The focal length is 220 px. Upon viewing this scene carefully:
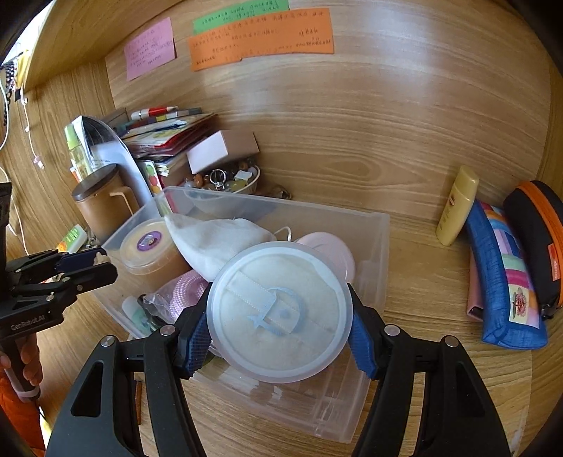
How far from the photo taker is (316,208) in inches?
7.20

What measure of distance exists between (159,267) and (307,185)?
22.8 cm

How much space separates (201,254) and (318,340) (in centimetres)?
9.5

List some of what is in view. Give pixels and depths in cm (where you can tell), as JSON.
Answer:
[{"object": "round translucent puff case", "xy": [280, 316], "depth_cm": 8.6}, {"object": "yellow tube", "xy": [457, 206], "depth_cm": 18.7}, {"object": "blue pouch", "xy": [503, 278]}, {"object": "bin", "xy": [382, 246], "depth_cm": 14.0}, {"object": "black-orange case", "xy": [538, 239]}]

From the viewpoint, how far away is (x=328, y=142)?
259mm

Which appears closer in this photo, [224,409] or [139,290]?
[224,409]

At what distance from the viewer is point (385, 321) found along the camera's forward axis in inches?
6.78

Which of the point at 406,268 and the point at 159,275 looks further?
the point at 406,268

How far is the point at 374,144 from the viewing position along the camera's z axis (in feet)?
0.77

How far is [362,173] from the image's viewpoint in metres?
0.27

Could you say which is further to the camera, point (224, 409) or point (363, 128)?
point (363, 128)

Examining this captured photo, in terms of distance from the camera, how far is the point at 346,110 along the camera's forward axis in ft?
0.73

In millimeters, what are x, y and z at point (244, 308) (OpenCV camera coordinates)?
(-14, 32, 89)

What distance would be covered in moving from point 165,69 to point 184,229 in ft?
1.00

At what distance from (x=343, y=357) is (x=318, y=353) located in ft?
0.32

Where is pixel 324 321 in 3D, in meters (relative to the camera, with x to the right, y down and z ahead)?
(0.019, 0.037, 0.084)

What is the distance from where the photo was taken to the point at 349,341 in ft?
0.29

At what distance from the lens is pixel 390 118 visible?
0.673ft
